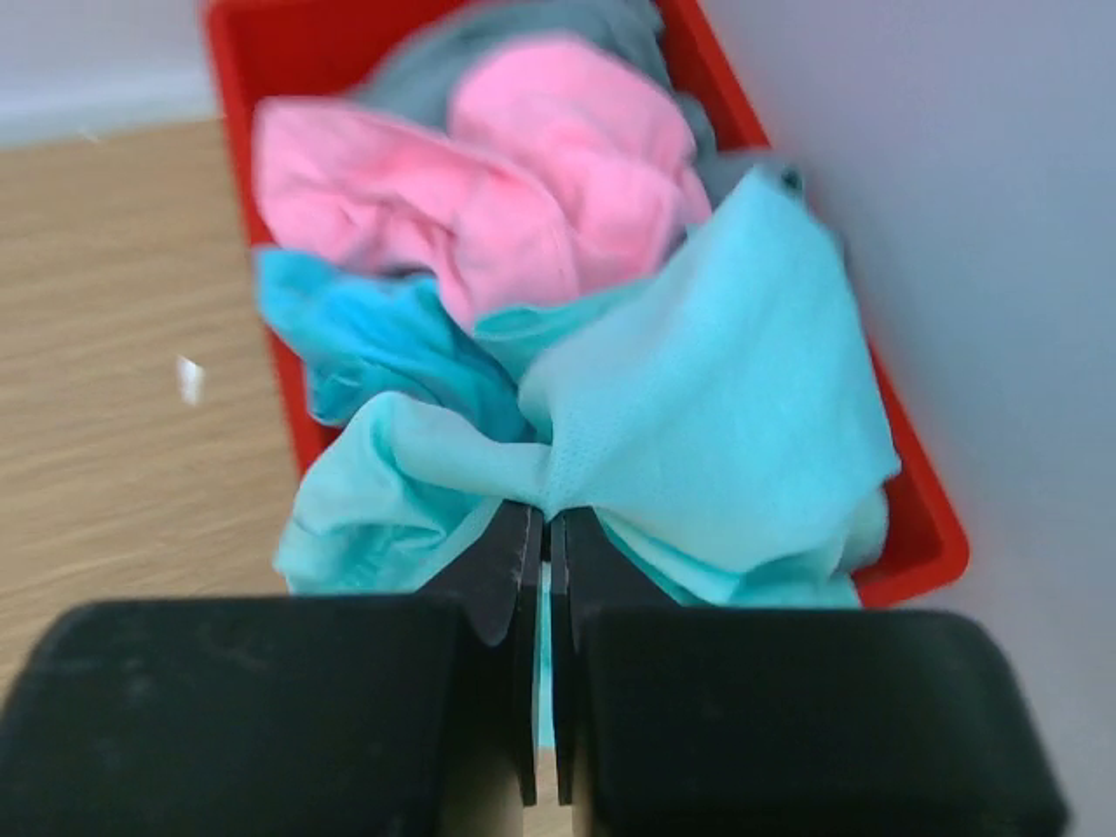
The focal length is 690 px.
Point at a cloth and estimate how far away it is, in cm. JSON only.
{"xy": [555, 196], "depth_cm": 30.6}
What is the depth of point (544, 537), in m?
0.11
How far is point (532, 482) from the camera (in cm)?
13.1
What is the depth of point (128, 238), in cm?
41.6
